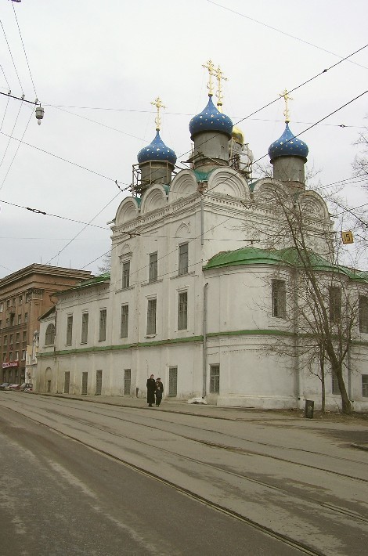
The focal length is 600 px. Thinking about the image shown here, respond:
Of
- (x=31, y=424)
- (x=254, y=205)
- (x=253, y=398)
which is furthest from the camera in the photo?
(x=254, y=205)

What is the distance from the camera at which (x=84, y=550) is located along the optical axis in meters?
5.16

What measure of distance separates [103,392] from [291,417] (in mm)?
18388

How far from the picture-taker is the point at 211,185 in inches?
1280

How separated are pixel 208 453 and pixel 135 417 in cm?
900

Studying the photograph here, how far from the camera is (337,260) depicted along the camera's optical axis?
2592 cm

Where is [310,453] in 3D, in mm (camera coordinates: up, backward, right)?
(-3593, -12203, 2585)

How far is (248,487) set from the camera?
319 inches

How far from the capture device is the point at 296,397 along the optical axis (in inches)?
1135

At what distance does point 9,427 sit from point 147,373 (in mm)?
20152

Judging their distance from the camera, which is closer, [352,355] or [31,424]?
[31,424]

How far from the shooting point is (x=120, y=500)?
698 cm

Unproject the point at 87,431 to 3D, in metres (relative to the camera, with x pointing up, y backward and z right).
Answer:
(-3.84, -14.96, -2.42)

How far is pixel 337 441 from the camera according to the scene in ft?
49.6

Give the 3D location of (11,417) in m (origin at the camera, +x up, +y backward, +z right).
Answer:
(-4.36, -18.62, -5.39)

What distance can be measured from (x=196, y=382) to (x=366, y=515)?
24.3 meters

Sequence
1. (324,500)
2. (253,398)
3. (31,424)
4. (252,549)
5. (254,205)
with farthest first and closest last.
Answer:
(254,205), (253,398), (31,424), (324,500), (252,549)

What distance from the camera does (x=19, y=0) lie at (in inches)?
402

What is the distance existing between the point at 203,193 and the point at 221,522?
87.8ft

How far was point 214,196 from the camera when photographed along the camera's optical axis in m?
32.5

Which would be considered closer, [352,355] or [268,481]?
[268,481]

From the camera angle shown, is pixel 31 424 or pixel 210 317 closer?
pixel 31 424

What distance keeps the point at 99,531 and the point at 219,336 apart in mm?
24139
